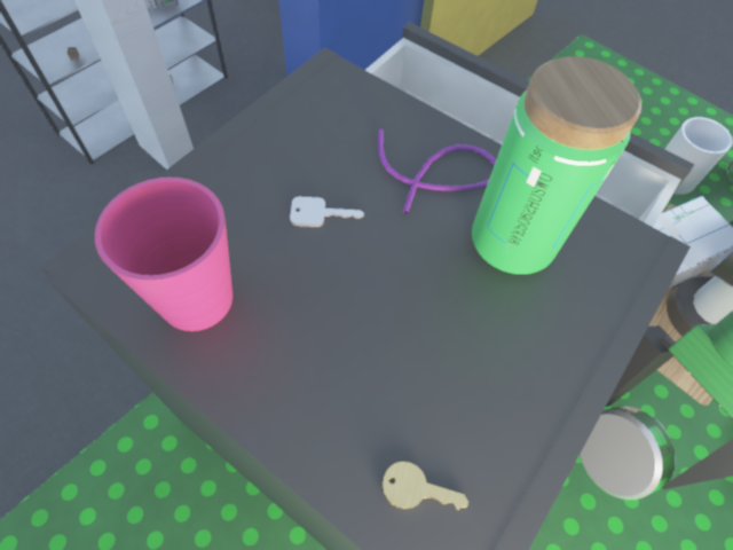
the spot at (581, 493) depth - 0.671m
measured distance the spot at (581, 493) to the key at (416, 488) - 0.457m
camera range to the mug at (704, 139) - 0.901m
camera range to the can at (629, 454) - 0.512m
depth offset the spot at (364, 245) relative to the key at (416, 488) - 0.088m
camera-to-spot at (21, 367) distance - 1.503m
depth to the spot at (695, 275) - 0.840m
